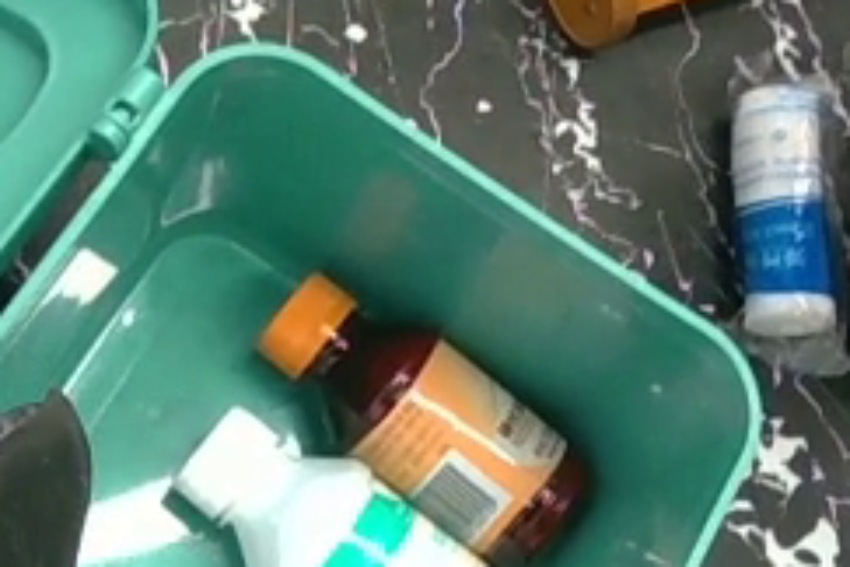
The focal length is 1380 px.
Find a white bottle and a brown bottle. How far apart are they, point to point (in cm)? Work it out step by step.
White bottle: pixel (341, 558), depth ≈ 36.0 cm
Brown bottle: pixel (428, 421), depth ≈ 37.8 cm
Gap across the image ≈ 4.0 cm
Depth gap = 37.8 − 36.0 = 1.8 cm
Distance = √(gap across the image² + depth gap²) = √(4.0² + 1.8²) = 4.4 cm
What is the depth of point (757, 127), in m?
0.465
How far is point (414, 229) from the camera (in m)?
0.351
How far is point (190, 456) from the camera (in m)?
0.397
